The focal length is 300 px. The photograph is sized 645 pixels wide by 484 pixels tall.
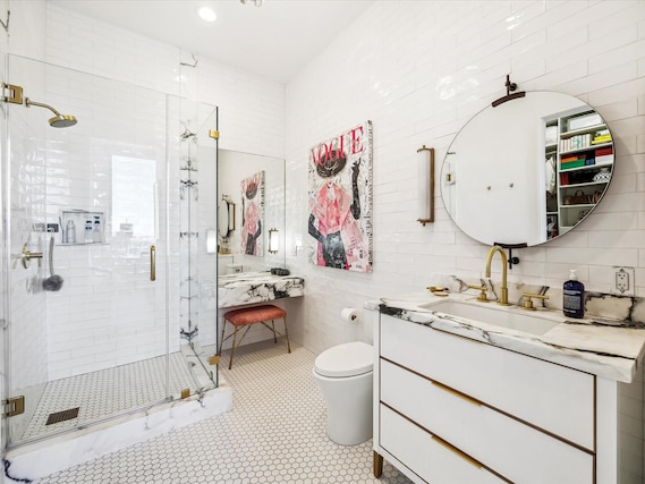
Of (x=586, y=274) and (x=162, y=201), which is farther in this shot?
(x=162, y=201)

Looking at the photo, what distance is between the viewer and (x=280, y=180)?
11.7ft

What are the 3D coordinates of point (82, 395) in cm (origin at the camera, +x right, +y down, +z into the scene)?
(-170, 108, 219)

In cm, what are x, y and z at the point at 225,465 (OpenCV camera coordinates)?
(-53, 121, 166)

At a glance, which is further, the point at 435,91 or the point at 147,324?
the point at 147,324

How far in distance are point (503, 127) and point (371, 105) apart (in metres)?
1.13

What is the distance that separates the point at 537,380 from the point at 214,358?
2090 mm

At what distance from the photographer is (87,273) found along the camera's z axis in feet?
8.41

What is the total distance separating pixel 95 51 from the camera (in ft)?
8.76

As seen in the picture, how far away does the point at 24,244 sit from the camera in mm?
1935

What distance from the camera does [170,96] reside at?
2.78 meters

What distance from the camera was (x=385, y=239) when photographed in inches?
90.8

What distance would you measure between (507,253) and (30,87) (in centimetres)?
308

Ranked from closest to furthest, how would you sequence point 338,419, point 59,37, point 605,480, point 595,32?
point 605,480 → point 595,32 → point 338,419 → point 59,37

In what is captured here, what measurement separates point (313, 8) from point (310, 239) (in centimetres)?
198

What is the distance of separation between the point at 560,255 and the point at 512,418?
2.69 feet

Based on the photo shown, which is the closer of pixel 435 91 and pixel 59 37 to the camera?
pixel 435 91

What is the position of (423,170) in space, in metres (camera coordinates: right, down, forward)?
(0.65, -0.46, 1.94)

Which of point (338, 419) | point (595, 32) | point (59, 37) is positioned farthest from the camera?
point (59, 37)

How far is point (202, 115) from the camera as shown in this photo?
2.64 m

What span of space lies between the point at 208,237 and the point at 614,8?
9.42ft

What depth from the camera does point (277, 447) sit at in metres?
1.79

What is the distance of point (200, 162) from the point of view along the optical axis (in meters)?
2.81
